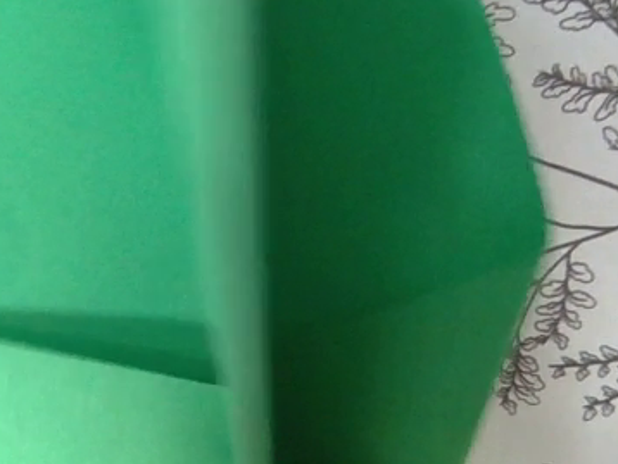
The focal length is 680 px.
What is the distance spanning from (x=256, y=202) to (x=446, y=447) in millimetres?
47

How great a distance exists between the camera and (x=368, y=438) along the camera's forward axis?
0.10 m

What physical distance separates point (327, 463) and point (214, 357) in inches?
0.91

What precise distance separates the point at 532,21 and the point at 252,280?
0.173 feet

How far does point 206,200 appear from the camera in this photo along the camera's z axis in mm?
100

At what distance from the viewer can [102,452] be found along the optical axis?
0.10 meters

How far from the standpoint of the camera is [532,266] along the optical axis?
0.10 m

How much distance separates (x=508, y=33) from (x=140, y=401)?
2.98 inches

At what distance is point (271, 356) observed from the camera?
100 mm

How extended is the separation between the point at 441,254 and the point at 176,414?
1.83 inches

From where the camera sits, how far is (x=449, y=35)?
94 millimetres

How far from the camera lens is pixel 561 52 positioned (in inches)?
3.71

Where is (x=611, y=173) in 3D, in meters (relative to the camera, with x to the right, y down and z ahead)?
(0.041, -0.008, 0.096)

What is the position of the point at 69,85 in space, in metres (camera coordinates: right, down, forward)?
(-0.037, -0.022, 0.101)

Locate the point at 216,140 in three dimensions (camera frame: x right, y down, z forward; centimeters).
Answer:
(-1.4, -1.3, 9.9)

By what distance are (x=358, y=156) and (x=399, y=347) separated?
28 millimetres

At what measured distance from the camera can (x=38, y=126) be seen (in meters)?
0.10

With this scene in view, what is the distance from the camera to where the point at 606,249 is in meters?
0.10
